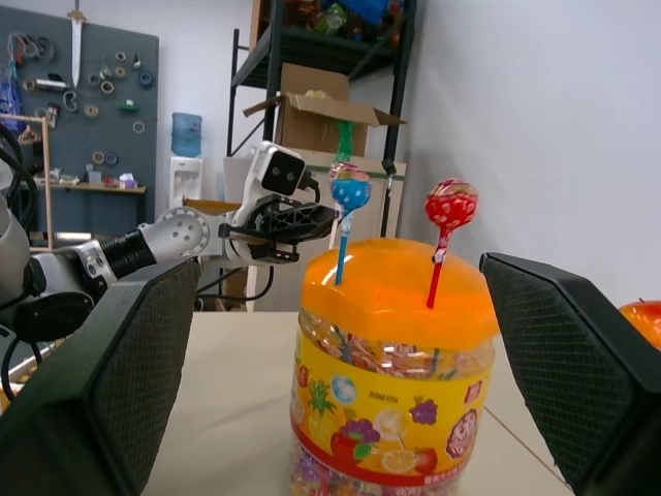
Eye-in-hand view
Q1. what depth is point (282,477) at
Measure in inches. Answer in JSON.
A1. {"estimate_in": 13.3}

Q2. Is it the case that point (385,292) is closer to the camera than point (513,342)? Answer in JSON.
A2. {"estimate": false}

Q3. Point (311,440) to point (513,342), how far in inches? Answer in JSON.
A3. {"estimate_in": 8.6}

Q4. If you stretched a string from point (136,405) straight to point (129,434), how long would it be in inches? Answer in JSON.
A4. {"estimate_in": 0.2}

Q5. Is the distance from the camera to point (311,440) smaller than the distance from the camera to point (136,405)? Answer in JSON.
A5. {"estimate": false}

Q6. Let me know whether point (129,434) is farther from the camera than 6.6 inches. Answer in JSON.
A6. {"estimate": false}

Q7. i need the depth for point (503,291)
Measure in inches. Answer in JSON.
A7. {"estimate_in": 3.7}

